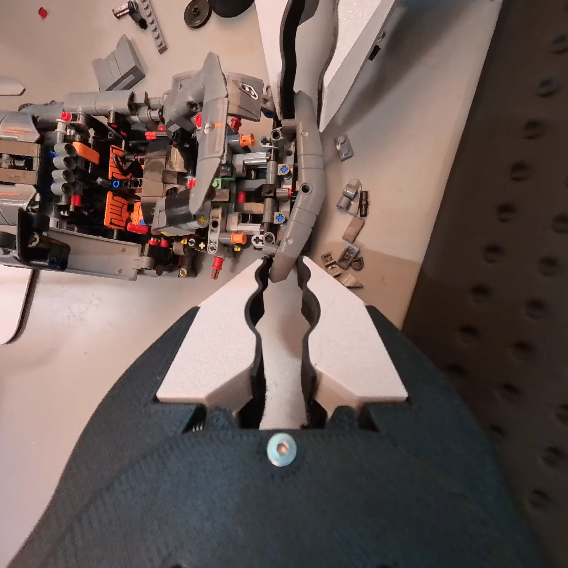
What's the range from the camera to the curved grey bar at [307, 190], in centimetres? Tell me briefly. Roughly 14.2 centimetres.
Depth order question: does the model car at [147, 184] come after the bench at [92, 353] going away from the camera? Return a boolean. false
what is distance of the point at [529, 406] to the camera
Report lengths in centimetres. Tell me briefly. Close to 11.5 centimetres.
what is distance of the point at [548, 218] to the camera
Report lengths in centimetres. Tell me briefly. Somewhere near 11.7 centimetres.
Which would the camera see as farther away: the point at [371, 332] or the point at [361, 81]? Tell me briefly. That's the point at [361, 81].
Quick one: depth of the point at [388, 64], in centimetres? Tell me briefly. It's roughly 15.9 centimetres from the lens.
